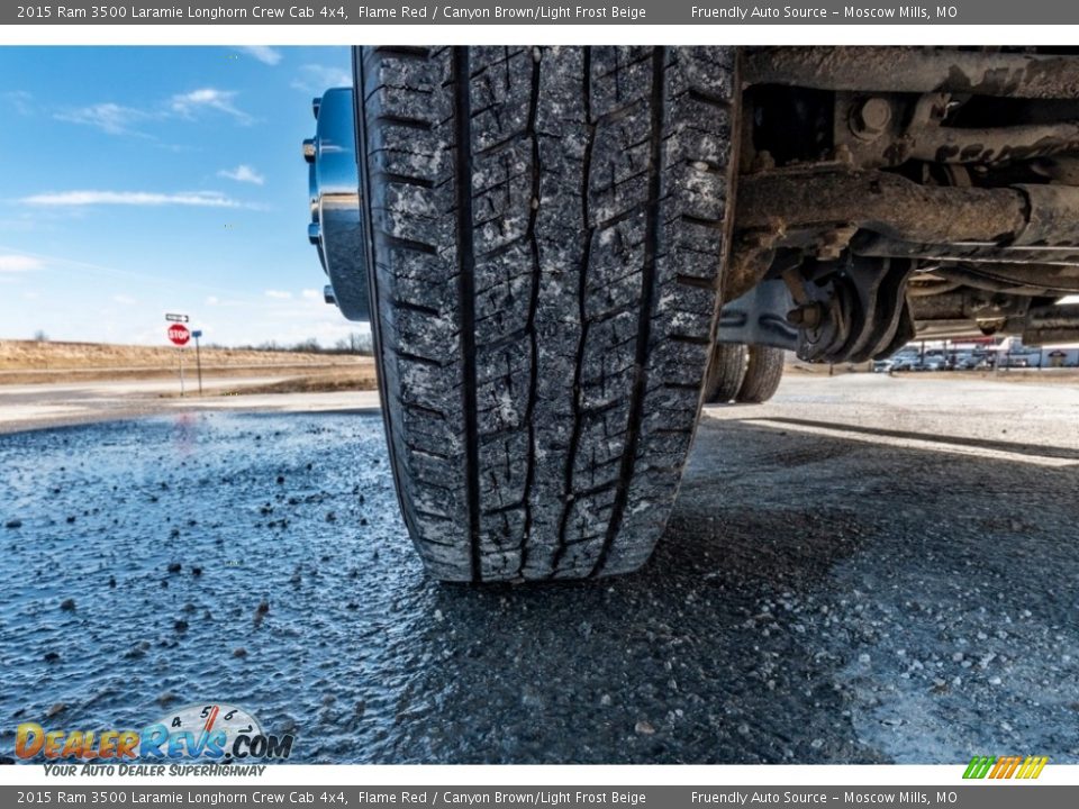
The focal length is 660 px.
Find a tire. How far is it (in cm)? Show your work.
Position in the image: (543, 294)
Endpoints: (529, 578), (552, 52)
Apparent span = sqrt((552 - 529)^2 + (578 - 52)^2) = 527 px
Actual span: about 47.0 cm
Distance from the camera = focal length * actual span / apparent span = 660 * 47.0 / 527 = 58.9 cm
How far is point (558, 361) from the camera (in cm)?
61.1
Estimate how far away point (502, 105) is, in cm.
55.2
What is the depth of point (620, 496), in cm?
68.7
